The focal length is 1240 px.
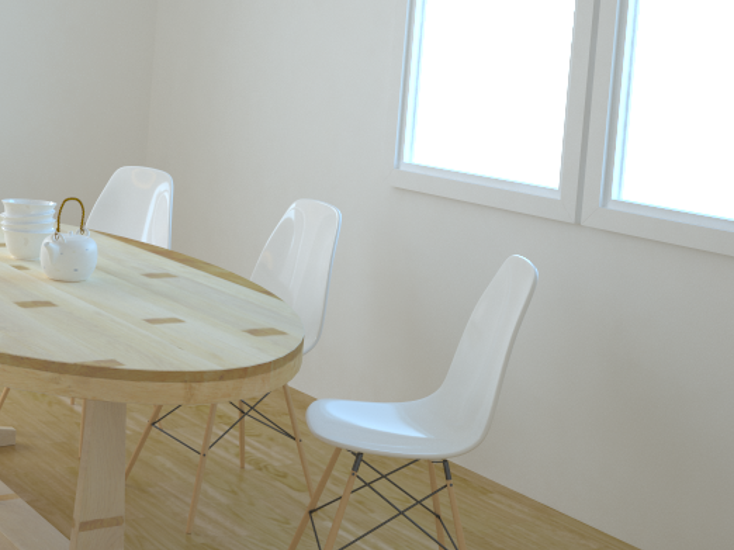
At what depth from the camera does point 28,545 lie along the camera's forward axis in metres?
3.11

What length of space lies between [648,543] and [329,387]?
60.3 inches

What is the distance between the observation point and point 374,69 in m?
4.67

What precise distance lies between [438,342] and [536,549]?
3.06 ft

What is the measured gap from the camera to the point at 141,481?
12.8 feet

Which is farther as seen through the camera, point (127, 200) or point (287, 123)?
point (287, 123)

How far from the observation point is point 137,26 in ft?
19.4

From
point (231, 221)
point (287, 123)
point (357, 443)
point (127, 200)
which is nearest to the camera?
point (357, 443)

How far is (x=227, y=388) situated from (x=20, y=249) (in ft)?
3.76

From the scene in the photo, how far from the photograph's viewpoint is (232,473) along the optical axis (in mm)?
4077

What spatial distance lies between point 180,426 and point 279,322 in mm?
1703

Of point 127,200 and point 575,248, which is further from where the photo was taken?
point 127,200

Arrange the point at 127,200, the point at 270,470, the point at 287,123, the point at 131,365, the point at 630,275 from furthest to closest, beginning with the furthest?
the point at 287,123 > the point at 127,200 > the point at 270,470 > the point at 630,275 > the point at 131,365

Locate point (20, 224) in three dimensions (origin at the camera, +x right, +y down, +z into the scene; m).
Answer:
(-0.94, -0.13, 3.32)

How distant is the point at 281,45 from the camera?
5.13 m

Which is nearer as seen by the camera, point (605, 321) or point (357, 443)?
point (357, 443)

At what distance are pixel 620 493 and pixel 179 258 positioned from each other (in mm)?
1473

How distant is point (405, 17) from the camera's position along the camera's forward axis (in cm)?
444

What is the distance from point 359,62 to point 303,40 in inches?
15.3

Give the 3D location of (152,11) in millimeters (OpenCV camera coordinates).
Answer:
(-1045, -1279, 5938)

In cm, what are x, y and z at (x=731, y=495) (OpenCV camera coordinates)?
(97, 58, 358)

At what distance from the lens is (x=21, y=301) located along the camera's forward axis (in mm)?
2861

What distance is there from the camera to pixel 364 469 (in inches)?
168
